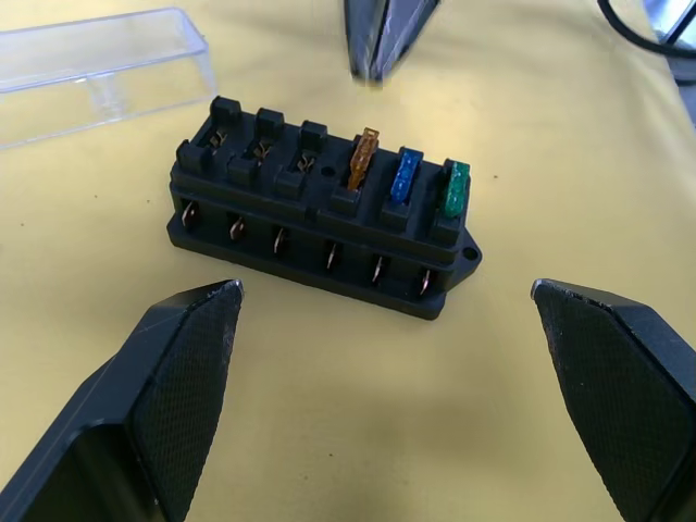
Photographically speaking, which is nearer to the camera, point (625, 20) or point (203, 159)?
point (203, 159)

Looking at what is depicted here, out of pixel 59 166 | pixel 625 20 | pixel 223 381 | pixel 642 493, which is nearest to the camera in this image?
pixel 642 493

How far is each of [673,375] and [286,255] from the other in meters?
0.109

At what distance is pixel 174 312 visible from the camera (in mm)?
75

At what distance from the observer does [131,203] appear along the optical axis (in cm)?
15.8

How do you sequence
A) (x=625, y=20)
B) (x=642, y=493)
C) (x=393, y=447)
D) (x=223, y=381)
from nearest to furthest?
(x=642, y=493) < (x=223, y=381) < (x=393, y=447) < (x=625, y=20)

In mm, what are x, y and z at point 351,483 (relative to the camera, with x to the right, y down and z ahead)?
(1, 58, 110)

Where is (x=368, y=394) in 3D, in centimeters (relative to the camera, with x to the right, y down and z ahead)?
(0.6, 3.9, 12.4)

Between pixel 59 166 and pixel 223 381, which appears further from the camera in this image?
pixel 59 166

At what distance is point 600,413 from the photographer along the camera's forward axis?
0.250ft

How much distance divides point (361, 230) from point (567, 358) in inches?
2.57

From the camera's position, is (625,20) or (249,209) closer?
(249,209)

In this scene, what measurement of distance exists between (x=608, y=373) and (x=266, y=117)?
118 millimetres

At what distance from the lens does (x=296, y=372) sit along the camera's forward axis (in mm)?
127

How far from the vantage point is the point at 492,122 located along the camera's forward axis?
204 mm

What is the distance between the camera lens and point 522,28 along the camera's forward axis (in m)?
0.257

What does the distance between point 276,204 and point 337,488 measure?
0.081m

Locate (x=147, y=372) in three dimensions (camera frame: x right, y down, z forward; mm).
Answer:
(-29, 16, 62)

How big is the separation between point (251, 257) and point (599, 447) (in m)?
0.108

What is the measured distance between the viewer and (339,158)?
0.468ft

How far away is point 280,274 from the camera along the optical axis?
0.147 meters

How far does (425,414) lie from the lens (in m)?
0.121

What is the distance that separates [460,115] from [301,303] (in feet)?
0.403
